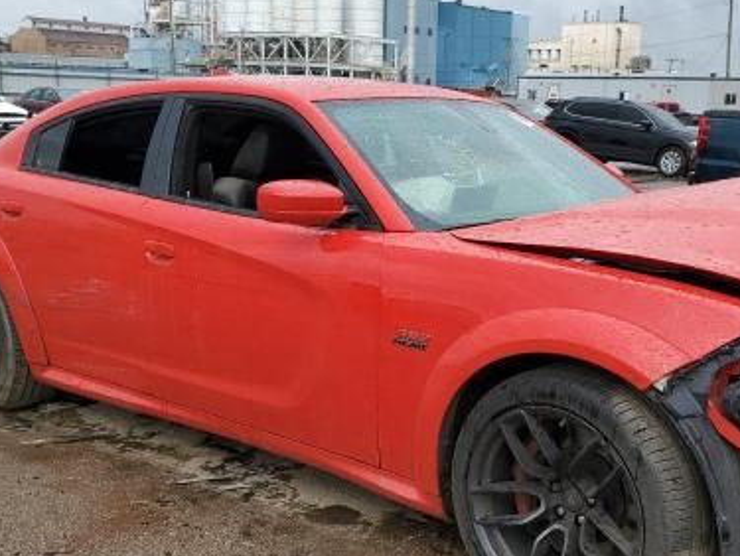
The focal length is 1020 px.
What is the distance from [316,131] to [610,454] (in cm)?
153

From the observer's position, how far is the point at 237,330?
139 inches

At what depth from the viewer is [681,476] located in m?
2.45

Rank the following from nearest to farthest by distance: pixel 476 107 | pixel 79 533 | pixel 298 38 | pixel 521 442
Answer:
pixel 521 442, pixel 79 533, pixel 476 107, pixel 298 38

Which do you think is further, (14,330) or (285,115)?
(14,330)

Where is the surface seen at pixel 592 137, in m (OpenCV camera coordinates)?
(4.65, -2.94, 21.26)

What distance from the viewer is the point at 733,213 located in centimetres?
296

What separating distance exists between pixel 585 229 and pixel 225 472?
185 centimetres

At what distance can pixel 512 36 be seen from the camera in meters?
71.9

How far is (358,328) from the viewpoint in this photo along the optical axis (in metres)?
3.16

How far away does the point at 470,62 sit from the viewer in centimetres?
6826

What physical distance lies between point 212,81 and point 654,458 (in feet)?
7.53

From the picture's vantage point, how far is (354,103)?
3.68 metres

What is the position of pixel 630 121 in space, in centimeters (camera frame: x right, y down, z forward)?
(535, -322, 2091)

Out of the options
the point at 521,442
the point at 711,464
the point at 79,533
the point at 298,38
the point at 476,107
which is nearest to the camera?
the point at 711,464

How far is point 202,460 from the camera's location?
4.15 meters

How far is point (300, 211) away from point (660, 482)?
1.33m

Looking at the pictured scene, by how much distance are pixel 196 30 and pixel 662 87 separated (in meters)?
30.6

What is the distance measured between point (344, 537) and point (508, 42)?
2788 inches

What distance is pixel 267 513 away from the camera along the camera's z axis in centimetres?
362

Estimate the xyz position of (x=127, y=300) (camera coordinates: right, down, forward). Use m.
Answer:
(-0.92, 0.09, 3.96)

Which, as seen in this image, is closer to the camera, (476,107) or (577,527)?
(577,527)

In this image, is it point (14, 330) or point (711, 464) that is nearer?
point (711, 464)
